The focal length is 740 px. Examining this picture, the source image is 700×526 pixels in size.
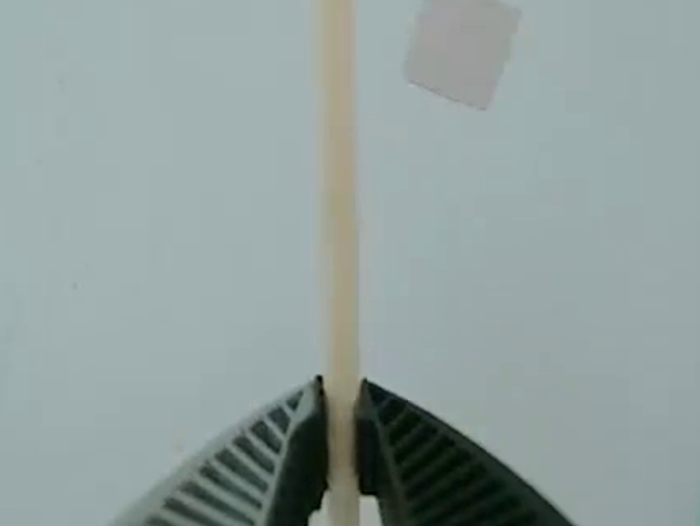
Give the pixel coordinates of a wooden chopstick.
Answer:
(335, 156)

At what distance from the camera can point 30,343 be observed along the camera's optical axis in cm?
36.9

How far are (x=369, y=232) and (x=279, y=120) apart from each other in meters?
0.08

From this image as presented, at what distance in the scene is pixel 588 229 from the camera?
1.416ft

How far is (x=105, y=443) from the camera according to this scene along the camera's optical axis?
394 millimetres

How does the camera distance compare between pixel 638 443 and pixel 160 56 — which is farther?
pixel 638 443

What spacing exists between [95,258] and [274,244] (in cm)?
8.6

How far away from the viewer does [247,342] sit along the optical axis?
0.40 meters

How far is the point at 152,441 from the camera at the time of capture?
40.0 cm

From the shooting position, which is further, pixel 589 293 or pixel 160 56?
pixel 589 293

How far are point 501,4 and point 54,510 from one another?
35.1 centimetres

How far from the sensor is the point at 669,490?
1.666 ft

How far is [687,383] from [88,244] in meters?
0.38

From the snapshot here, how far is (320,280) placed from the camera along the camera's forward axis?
0.40 m

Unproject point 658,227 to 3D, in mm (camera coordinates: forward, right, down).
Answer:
(442, 190, -22)

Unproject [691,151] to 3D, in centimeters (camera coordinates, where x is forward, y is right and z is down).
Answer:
(43.1, 20.5, -6.7)

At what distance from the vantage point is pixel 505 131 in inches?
15.83
